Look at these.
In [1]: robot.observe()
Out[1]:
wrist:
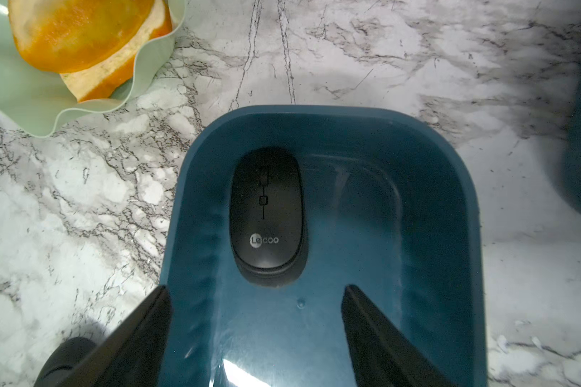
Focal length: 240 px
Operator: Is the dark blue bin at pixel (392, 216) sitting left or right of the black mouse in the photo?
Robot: right
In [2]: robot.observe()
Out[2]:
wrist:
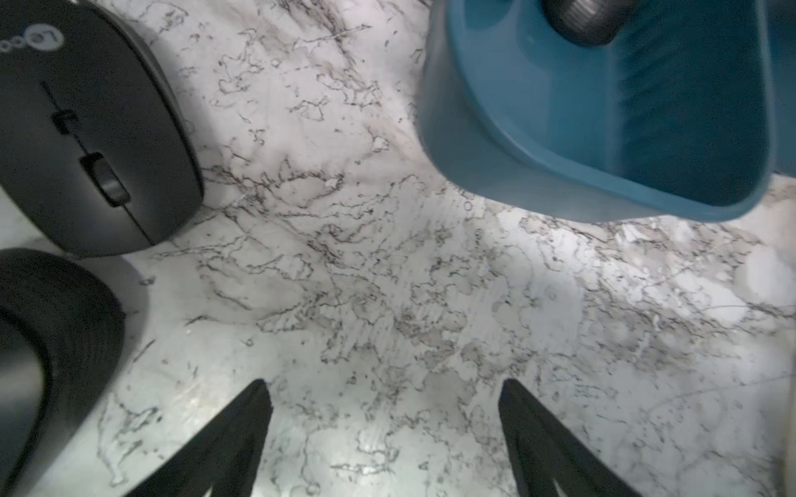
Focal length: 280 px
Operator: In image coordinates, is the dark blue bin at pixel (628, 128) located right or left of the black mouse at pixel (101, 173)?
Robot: right
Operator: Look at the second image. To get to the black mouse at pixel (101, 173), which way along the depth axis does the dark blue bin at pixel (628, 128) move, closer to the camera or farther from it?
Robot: closer
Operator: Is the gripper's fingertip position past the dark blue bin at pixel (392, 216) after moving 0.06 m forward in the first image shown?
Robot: no
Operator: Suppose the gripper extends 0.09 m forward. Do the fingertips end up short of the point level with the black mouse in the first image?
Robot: no
